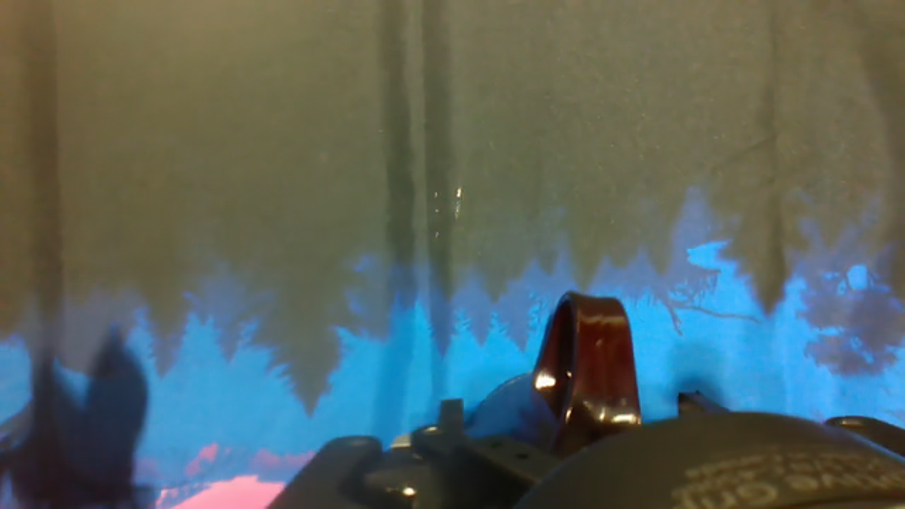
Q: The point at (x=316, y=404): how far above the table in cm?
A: 0
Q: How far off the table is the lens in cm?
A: 38
